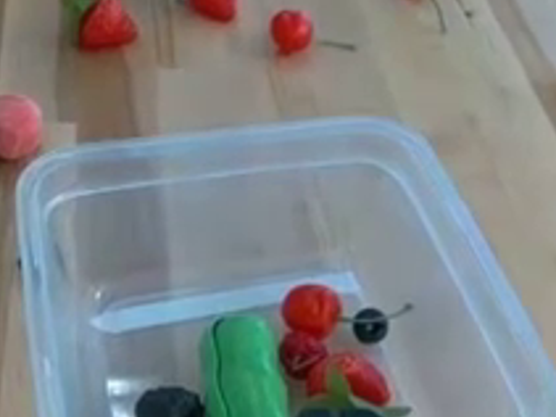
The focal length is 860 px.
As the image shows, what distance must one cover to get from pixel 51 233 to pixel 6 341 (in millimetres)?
54

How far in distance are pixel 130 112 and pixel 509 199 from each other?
0.208 m

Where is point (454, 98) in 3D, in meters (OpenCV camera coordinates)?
(0.103, -0.062, 0.512)

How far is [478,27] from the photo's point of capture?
0.571 m

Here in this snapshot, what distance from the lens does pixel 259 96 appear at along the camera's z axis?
19.53 inches

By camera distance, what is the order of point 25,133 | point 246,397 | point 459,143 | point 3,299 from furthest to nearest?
1. point 459,143
2. point 25,133
3. point 3,299
4. point 246,397

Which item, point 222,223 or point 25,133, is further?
point 25,133

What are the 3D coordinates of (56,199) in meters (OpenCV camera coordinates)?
(-0.088, -0.003, 0.343)

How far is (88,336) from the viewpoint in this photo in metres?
0.363

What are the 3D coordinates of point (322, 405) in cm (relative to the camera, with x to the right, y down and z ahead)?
(1.8, 8.0, 34.2)

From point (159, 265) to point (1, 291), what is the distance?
0.232 ft

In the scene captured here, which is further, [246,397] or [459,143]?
[459,143]

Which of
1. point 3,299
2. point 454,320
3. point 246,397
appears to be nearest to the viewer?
point 246,397

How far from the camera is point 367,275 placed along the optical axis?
0.400 meters

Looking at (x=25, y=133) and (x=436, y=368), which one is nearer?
(x=436, y=368)

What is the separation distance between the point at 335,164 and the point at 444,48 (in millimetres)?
197

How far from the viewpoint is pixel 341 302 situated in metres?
0.390

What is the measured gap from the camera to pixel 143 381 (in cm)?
34.9

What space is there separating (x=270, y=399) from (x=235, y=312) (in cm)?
6.8

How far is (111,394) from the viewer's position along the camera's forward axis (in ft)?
1.129

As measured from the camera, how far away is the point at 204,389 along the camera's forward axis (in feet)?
1.094

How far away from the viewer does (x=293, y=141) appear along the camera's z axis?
377 mm

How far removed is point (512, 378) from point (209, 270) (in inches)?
5.85
